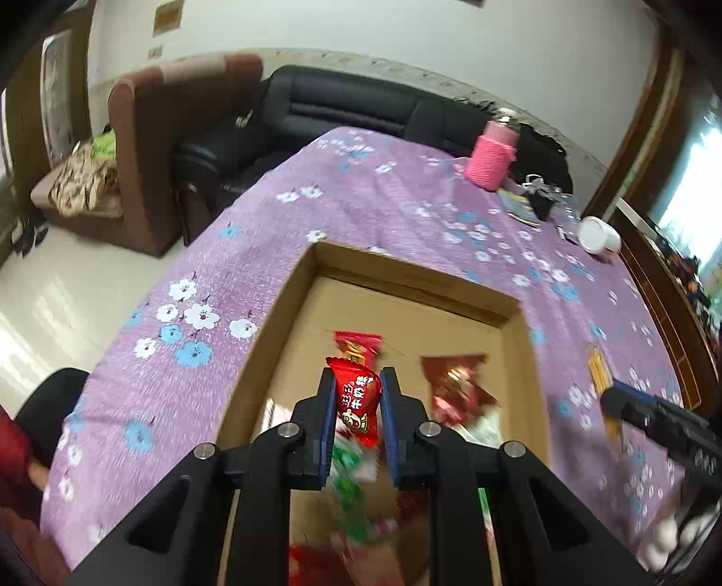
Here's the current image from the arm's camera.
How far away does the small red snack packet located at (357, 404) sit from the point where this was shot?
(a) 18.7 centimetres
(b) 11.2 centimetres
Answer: (b) 11.2 centimetres
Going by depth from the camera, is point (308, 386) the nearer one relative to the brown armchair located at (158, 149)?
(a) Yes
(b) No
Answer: (a) Yes
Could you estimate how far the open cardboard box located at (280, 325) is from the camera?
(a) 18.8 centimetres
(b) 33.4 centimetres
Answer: (a) 18.8 centimetres
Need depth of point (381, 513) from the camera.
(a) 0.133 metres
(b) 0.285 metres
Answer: (a) 0.133 metres
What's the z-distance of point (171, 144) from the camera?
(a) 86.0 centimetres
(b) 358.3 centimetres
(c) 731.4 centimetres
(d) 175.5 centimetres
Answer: (a) 86.0 centimetres
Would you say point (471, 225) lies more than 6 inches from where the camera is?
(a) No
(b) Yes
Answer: (b) Yes
